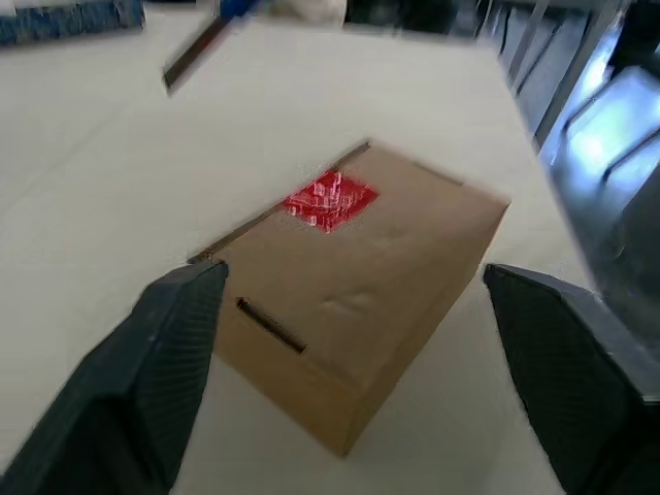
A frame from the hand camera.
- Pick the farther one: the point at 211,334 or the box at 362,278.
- the box at 362,278
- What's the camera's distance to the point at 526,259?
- around 26.0cm
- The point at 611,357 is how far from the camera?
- around 6.0cm
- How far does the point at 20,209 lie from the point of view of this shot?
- around 27.8cm
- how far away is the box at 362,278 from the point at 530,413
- around 9.9cm
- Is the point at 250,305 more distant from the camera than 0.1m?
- yep
